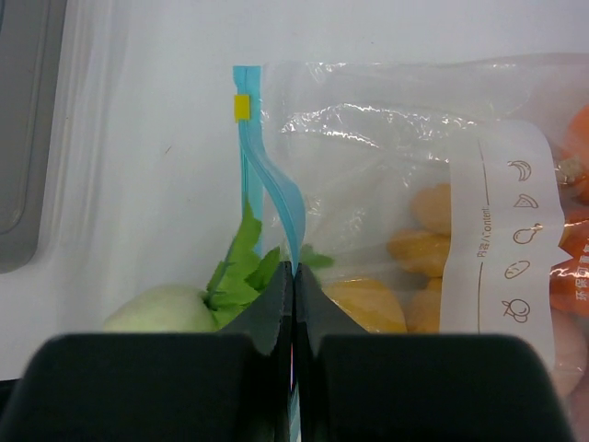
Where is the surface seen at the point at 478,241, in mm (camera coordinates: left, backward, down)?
(-94, -188, 9)

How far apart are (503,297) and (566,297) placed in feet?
0.11

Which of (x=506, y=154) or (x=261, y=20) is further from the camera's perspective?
(x=261, y=20)

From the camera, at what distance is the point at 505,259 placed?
0.592 feet

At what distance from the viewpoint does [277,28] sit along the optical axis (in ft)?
0.98

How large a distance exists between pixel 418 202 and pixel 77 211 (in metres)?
0.30

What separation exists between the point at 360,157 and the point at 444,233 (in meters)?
0.08

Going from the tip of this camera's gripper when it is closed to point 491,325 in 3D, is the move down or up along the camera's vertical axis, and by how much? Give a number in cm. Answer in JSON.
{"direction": "down", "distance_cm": 3.0}

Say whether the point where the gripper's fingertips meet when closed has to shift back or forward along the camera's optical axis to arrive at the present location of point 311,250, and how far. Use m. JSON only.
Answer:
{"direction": "forward", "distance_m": 0.104}

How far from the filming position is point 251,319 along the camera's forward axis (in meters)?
0.09

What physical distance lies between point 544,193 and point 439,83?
11.1 centimetres

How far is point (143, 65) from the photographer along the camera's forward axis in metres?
0.33

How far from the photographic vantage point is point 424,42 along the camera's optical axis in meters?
0.26

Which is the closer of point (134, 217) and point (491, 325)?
point (491, 325)

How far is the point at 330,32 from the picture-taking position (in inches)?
11.22

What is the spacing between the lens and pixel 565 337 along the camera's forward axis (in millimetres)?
183

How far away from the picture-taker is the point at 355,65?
0.27m

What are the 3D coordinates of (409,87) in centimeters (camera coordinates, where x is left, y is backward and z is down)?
(-8.0, -25.8, -9.8)

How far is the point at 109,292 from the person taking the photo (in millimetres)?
307

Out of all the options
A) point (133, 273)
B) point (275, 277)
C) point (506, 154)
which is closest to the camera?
point (275, 277)

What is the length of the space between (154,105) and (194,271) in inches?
6.11

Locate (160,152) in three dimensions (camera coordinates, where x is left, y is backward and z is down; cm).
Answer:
(12.0, -31.3, -6.3)

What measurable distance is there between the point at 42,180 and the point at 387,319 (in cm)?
34.2

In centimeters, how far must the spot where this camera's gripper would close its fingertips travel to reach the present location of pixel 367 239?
11.1

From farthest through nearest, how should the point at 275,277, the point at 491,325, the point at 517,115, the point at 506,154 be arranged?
the point at 517,115
the point at 506,154
the point at 491,325
the point at 275,277

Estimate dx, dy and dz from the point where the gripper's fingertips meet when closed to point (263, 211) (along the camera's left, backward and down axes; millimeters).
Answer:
(24, -124, -30)

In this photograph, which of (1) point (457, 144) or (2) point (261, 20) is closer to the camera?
(1) point (457, 144)
